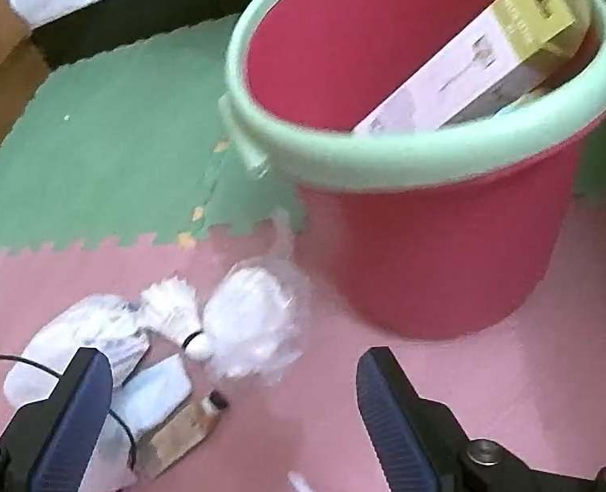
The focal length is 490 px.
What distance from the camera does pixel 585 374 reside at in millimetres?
361

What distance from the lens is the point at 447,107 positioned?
1.056ft

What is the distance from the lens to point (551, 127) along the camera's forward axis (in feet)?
0.615

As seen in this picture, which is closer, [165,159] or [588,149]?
[588,149]

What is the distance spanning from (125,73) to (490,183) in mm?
863

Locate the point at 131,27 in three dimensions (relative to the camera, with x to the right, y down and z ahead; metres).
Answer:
(-0.363, -0.476, 0.951)

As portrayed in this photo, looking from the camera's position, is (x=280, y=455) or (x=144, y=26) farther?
(x=144, y=26)

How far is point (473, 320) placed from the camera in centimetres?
36.9

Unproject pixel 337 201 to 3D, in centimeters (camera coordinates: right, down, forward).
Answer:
(1.8, -2.3, 25.8)

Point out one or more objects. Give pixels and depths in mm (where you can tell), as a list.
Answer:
- small brown packet [183,433]: 421 mm
- white bags [74,340]
- clear crinkled wrapper [259,324]
- pale blue face mask [155,393]: 439 mm
- red bucket [435,244]: 267 mm

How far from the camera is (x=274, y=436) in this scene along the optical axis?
0.409 m

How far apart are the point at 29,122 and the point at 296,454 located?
88.6 centimetres

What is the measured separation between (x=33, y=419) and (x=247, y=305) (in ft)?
1.242

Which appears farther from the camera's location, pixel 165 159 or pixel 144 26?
pixel 144 26

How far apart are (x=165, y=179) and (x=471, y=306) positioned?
1.492 feet

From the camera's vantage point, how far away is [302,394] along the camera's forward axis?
1.395ft

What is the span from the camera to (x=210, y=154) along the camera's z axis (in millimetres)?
658

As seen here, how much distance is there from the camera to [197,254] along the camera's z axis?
1.822 feet
